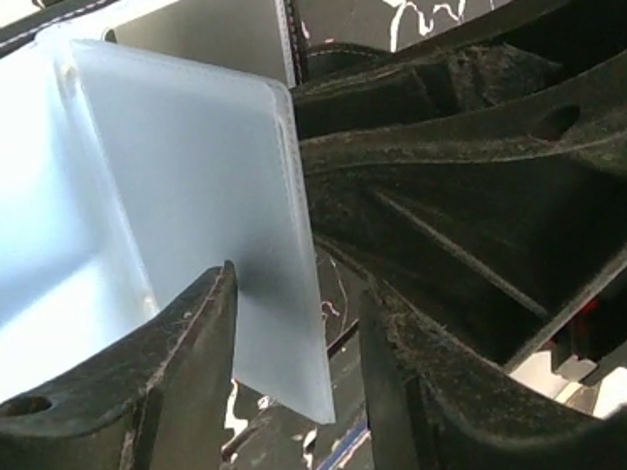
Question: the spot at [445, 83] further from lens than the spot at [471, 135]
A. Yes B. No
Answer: A

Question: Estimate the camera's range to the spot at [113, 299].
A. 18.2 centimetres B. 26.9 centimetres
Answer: A

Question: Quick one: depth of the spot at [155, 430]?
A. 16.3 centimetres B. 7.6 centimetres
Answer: B

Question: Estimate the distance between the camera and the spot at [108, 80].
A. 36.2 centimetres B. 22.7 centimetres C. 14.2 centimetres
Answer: C

